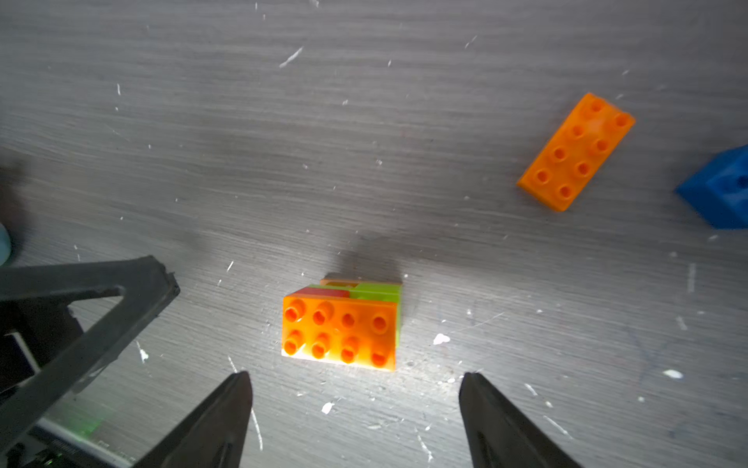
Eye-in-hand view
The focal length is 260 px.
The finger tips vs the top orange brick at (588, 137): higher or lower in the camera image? lower
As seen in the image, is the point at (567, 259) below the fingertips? no
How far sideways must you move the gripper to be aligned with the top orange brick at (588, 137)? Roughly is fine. 0.13m right
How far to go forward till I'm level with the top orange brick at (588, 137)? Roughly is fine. ~0.11m
